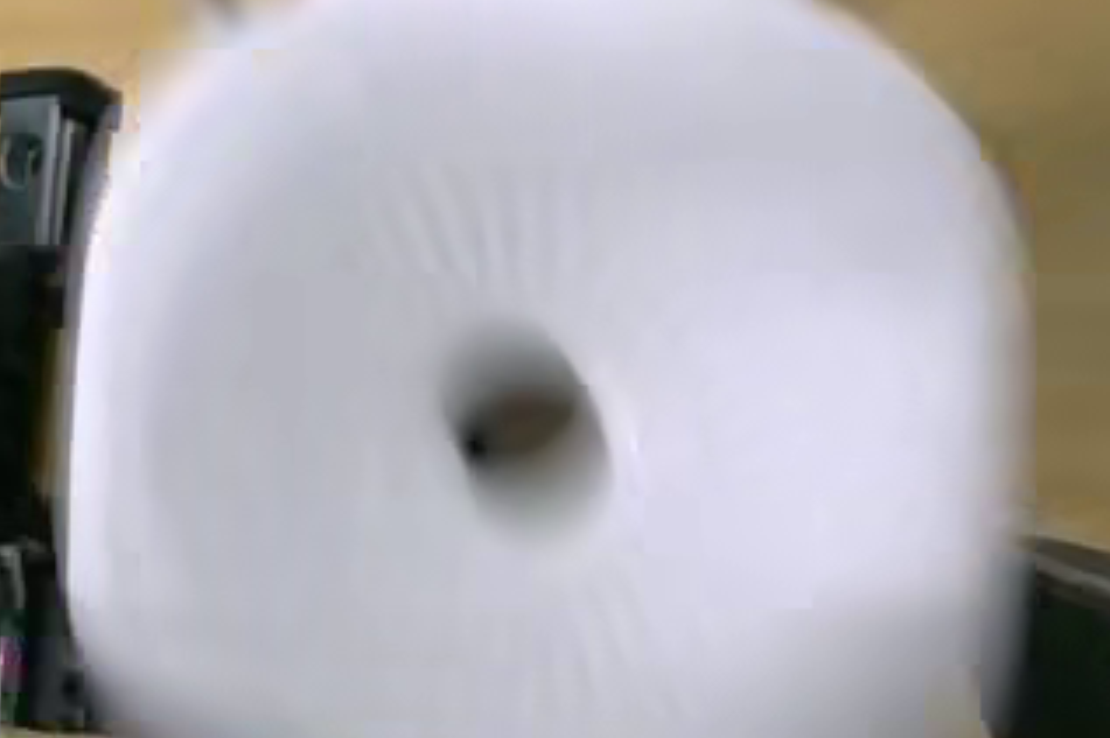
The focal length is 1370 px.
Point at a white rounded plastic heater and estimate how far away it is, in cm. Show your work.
Location: (484, 403)
Edge pixels: (83, 305), (1023, 368)
Size in the image = sqrt((1023 - 83)**2 + (368 - 305)**2) = 942 px
True size ~ 5.7 cm
Distance from the camera = focal length * true size / size in the image = 1370 * 5.7 / 942 = 8.3 cm
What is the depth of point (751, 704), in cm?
8.1
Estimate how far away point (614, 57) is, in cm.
8.0
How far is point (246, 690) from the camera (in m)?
0.081
